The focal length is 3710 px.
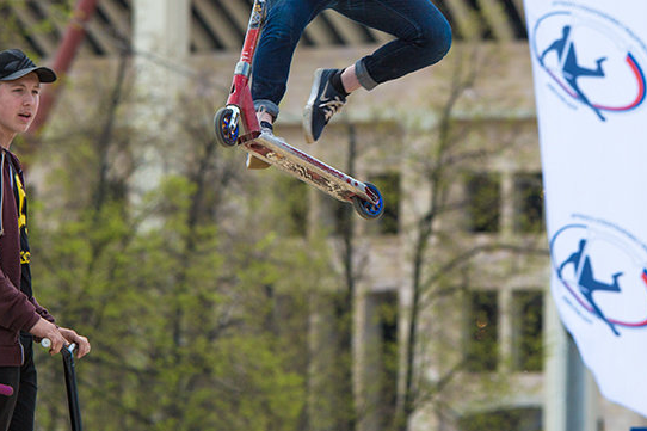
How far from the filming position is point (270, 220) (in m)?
77.1

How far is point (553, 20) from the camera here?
32.4 metres

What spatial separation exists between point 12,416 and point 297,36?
305 cm

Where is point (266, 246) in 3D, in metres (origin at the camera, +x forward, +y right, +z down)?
(72.65, -1.11, 0.61)

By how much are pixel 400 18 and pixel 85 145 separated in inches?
2059

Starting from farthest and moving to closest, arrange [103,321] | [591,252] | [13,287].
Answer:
[103,321], [591,252], [13,287]

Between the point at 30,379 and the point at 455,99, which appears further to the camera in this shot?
the point at 455,99

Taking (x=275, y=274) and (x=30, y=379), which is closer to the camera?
(x=30, y=379)

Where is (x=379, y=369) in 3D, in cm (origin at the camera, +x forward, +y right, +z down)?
(7790, 116, 323)

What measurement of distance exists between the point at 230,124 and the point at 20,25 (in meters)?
33.3

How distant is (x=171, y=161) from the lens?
79093 mm

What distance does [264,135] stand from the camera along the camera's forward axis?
790 inches

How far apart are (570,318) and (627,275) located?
80 cm

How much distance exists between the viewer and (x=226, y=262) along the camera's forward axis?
7224 cm

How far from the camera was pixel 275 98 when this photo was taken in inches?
808

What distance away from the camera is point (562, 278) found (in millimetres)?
31747

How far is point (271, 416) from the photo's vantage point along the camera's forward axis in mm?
68089

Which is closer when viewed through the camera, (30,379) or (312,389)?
(30,379)

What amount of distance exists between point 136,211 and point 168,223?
10.1 m

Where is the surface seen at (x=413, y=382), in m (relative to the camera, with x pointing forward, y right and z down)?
(76.37, 1.85, 3.44)

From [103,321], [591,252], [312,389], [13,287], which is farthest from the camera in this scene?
[312,389]

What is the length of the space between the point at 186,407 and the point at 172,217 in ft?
17.1

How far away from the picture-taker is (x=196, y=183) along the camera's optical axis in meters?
71.8
